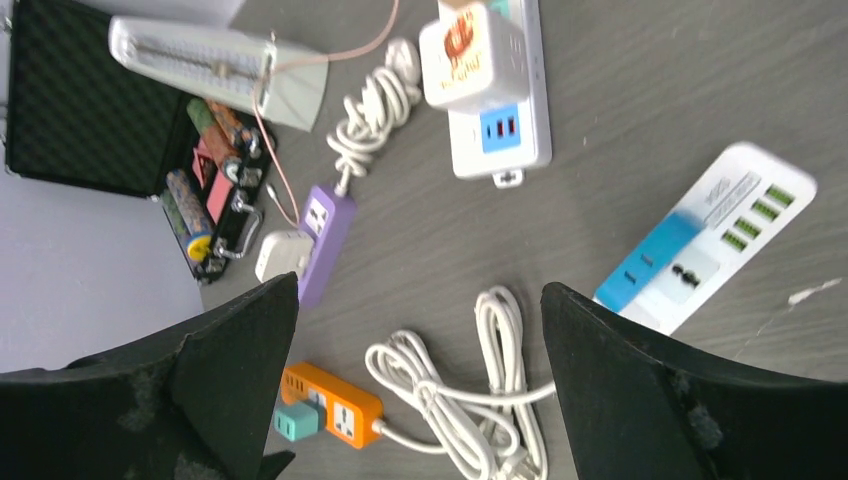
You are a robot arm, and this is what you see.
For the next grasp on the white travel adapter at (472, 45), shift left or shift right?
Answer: right
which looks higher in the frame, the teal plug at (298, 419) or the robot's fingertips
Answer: the robot's fingertips
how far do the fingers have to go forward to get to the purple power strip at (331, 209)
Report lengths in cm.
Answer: approx. 24.7 centimeters
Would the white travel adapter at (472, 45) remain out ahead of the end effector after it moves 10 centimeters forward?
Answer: yes
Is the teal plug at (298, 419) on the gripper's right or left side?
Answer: left
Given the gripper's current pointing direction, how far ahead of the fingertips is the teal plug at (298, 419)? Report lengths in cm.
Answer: approx. 6.9 centimeters
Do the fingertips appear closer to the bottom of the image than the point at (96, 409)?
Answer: no
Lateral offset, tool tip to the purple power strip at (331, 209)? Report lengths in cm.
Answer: left: 10.2 centimeters
